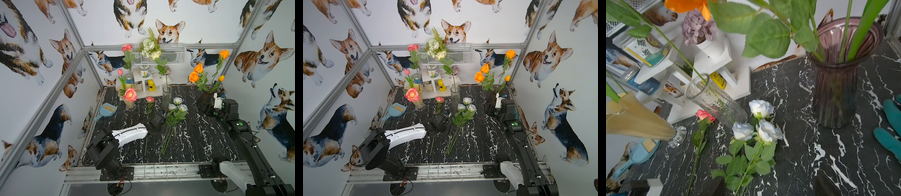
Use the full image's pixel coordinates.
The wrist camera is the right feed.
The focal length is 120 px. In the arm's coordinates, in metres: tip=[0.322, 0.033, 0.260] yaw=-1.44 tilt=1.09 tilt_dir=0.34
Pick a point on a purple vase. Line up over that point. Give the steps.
Purple vase: pixel (837, 85)
Going straight down, the gripper lands at: (808, 193)
Gap right in the picture ~ 0.089 m
Gap up in the picture ~ 0.147 m
Picture right, in the arm's axes = (cos(yaw), sin(yaw)) = (cos(-1.44), sin(-1.44)) = (0.130, -0.991)
Picture up, in the arm's axes = (-sin(yaw), cos(yaw)) = (0.991, 0.130)
Move = gap right * picture right + gap up * picture up = 0.089 * (0.130, -0.991) + 0.147 * (0.991, 0.130) = (0.157, -0.069) m
New position = tip + move = (0.322, 0.033) + (0.157, -0.069) = (0.479, -0.036) m
Distance to move = sqrt(0.157**2 + (-0.069)**2) = 0.171 m
Lined up to begin with (within 0.02 m)? 0.171 >= 0.02, so no
